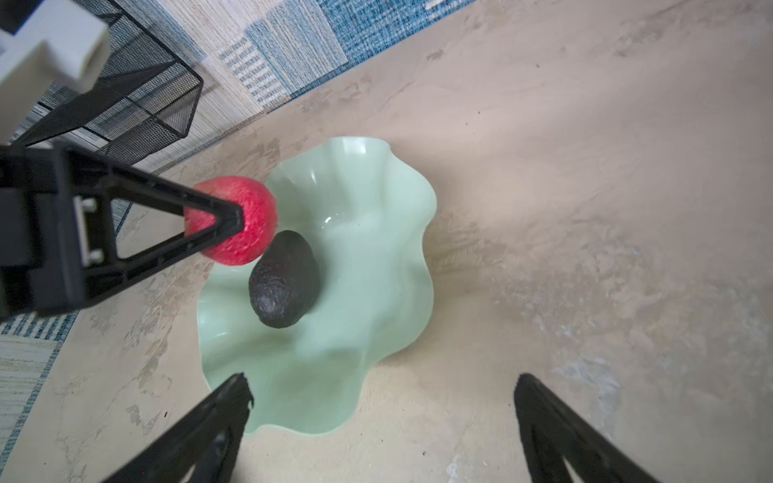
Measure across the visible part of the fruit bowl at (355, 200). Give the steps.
True size ≈ 20.3 cm
Edges: (254, 403), (402, 161)
Apparent size = √((402 − 254)² + (403 − 161)²) = 284 px
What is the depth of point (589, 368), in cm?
16.3
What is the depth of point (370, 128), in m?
0.353
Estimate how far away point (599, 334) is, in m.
0.167
